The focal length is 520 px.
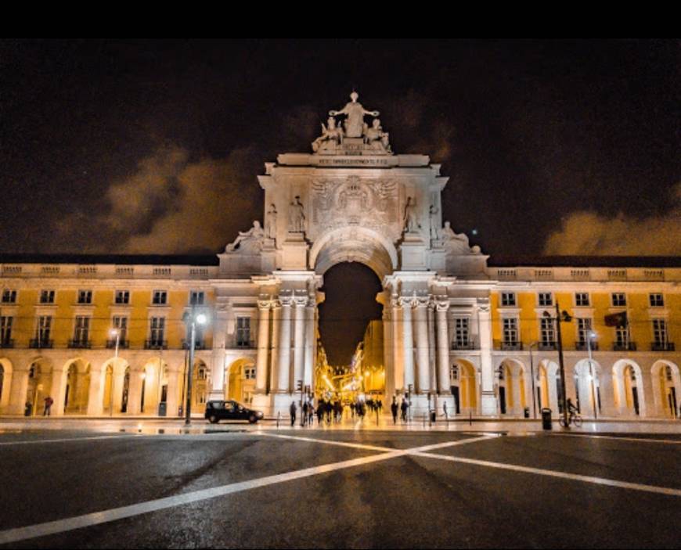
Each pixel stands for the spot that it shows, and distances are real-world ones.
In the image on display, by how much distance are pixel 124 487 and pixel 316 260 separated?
3764 centimetres

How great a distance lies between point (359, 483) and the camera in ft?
32.8

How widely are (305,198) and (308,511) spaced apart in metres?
39.5

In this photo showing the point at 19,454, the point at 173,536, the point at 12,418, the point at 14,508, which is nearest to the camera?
the point at 173,536

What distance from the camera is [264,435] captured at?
22.9 meters

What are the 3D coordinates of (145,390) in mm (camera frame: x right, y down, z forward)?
(-17827, 10503, 47531)

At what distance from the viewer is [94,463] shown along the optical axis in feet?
42.3

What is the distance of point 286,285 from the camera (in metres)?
43.2

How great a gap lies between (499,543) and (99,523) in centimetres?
507

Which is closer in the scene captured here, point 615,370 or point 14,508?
point 14,508

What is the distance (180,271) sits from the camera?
157ft

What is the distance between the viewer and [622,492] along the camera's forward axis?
9219 millimetres

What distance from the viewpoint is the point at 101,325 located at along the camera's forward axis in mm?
46719

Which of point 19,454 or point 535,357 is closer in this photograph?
point 19,454

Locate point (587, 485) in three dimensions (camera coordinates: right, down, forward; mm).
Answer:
(4683, 3993, 9875)

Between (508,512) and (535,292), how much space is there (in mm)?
43042

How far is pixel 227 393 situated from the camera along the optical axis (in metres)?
46.0

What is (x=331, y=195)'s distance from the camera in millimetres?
45969

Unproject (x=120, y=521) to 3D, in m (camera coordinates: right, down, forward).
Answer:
(-2.93, 3.29, 6.95)

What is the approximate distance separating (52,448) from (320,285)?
31800 mm

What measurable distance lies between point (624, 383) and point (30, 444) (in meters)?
48.4

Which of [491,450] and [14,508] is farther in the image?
[491,450]

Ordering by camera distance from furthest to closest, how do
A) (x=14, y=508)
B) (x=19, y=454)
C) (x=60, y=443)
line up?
(x=60, y=443)
(x=19, y=454)
(x=14, y=508)
